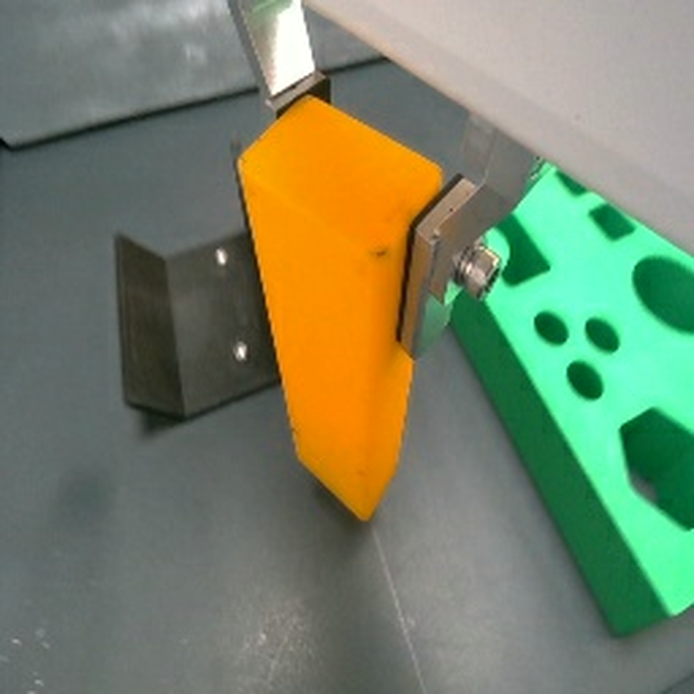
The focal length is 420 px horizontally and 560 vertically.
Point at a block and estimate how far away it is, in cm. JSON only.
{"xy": [332, 201], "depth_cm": 12.2}
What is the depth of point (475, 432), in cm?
29.0
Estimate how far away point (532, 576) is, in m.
0.248
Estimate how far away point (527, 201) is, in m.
0.318
